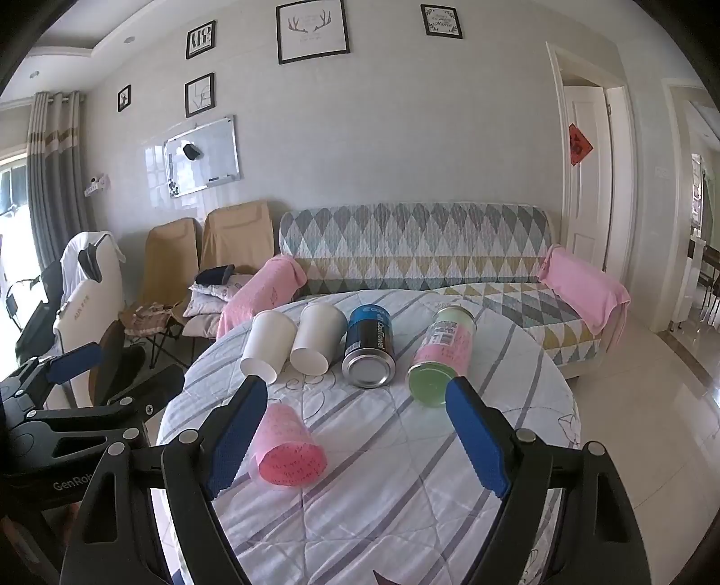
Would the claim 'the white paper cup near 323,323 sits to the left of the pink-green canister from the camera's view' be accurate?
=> yes
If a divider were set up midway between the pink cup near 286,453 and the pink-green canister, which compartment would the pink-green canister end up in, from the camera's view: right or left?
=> right
